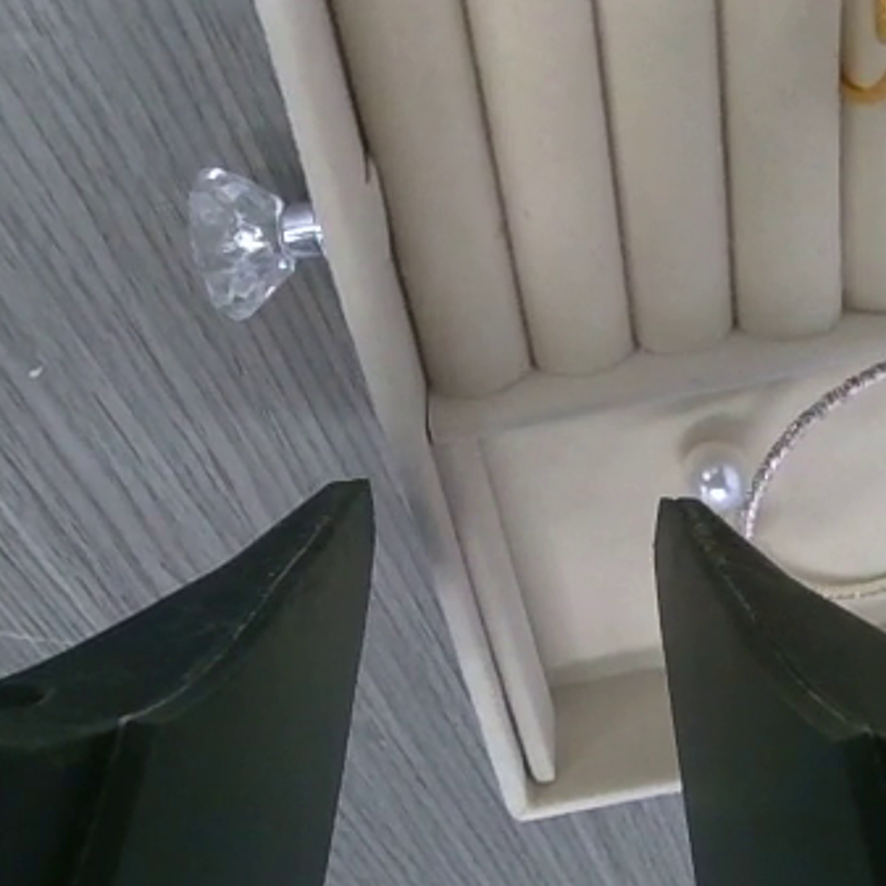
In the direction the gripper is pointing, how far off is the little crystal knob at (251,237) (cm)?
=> roughly 2.5 cm
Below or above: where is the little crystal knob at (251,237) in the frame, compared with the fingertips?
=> above
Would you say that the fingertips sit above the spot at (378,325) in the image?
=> no
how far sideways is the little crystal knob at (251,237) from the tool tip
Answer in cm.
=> left by 3.6 cm
